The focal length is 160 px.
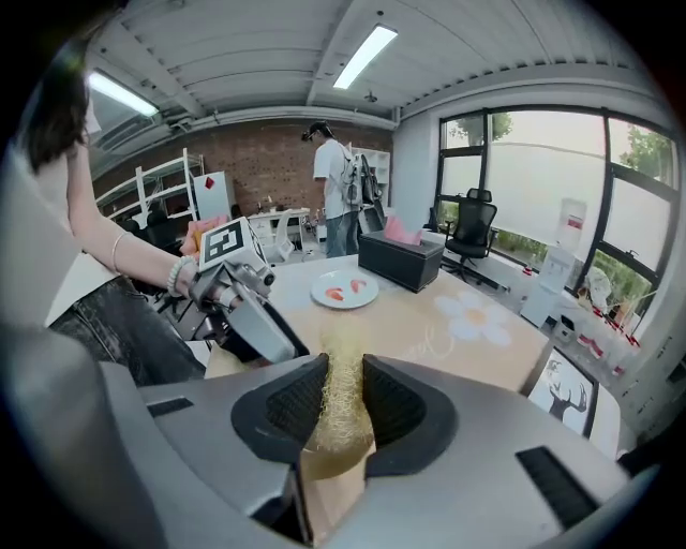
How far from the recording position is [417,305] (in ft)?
1.083

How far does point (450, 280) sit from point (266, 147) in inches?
140.25

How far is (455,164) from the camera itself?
224.6 cm

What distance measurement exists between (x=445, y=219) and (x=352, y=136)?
2.572 meters

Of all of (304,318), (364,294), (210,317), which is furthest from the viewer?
(364,294)

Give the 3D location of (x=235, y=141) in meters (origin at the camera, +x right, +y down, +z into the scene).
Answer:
(-2.031, -2.490, 2.099)

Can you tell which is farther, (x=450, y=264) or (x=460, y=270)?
(x=450, y=264)

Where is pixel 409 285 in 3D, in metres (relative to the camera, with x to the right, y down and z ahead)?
(0.155, 0.023, 0.374)

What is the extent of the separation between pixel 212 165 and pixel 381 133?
3.533m

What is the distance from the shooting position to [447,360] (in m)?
0.208

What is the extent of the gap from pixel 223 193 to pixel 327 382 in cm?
309.3

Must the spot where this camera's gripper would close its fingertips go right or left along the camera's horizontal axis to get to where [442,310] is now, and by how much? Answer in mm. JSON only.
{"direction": "right", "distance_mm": 213}

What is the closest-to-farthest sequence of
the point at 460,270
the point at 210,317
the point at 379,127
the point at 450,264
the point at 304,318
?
1. the point at 210,317
2. the point at 304,318
3. the point at 460,270
4. the point at 450,264
5. the point at 379,127

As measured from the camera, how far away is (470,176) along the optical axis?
2.066 meters

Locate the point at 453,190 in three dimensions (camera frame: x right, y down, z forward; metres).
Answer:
(1.993, -1.587, 2.447)

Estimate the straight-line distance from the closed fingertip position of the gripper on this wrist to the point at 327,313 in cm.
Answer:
20.6

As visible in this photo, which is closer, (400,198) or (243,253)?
(243,253)

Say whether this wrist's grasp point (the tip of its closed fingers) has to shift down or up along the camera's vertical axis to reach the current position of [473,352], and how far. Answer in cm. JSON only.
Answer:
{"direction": "down", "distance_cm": 7.4}

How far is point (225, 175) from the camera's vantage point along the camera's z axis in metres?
2.010

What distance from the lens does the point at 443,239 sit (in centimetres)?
228.3

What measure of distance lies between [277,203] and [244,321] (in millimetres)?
3354

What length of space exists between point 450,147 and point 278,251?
11.177 feet

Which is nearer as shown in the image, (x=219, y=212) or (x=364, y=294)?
(x=364, y=294)

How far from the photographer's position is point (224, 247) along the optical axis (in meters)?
0.161

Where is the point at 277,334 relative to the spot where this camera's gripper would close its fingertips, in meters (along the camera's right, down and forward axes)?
(-0.061, 0.004, 0.042)

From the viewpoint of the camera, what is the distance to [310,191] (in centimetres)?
300.0

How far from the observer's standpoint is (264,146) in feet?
7.643
